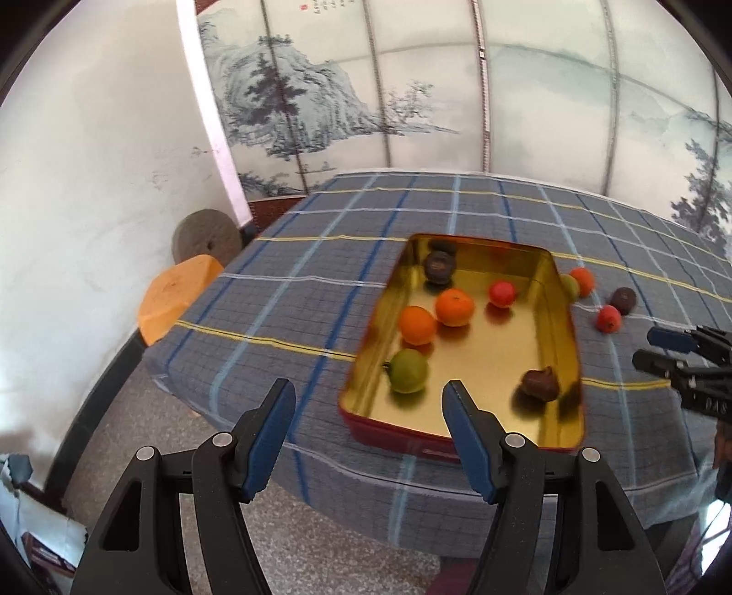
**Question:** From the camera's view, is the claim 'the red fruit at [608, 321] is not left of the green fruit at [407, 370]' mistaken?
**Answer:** no

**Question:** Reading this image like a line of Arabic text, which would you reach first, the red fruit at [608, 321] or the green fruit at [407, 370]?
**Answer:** the red fruit

